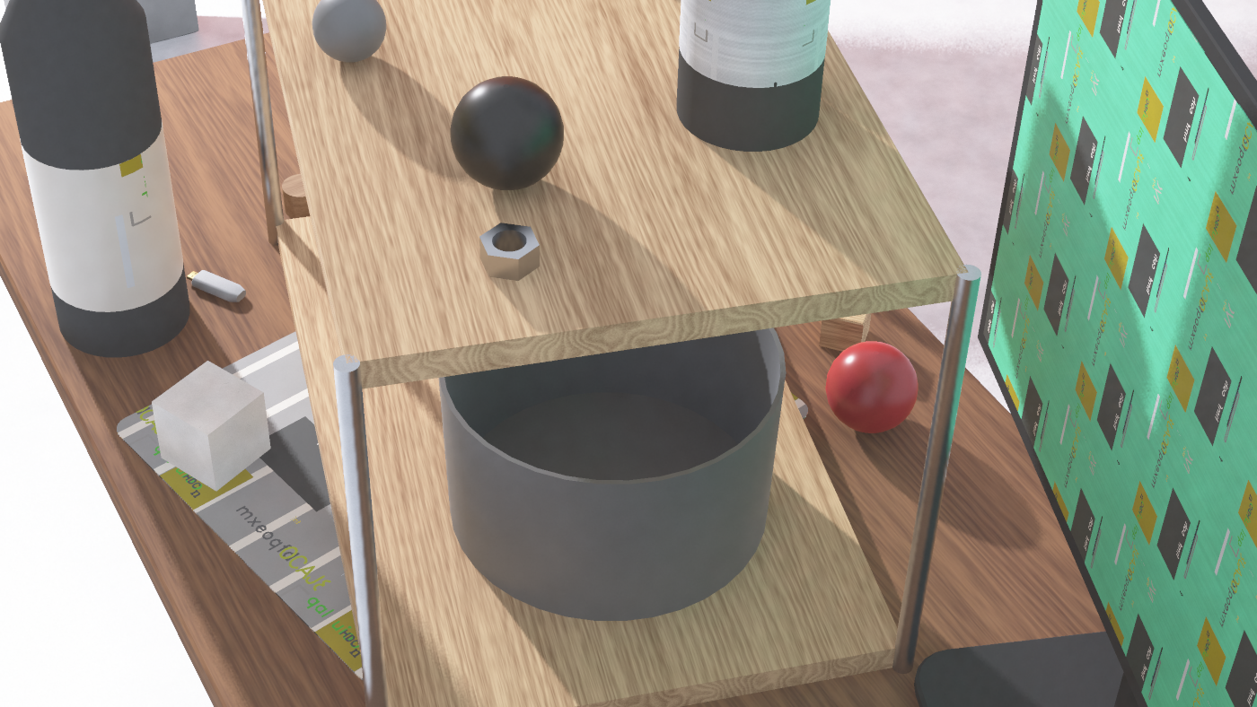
Which one is more in the foreground, the cube @ 211,425 or the point at 228,20?

cube @ 211,425

Which one is more in the foreground, the pot @ 616,436 or the ball @ 349,28?

ball

Which one is more in the foreground, the point at 934,30 or the point at 562,667?

point at 562,667

Which one is more in the foreground, the point at 177,172 or the point at 518,440?

point at 518,440

dist the cube @ 211,425 to the point at 934,30, in feet? Digits only.

6.0

Calculate the distance from the pot @ 616,436 to the ball @ 349,28. Report lengths in feet. Digits only.

1.1

the depth at the point at 591,466, in feet? Digits only.

4.3

is the camera less than 6 ft away from the point at 727,339

Yes

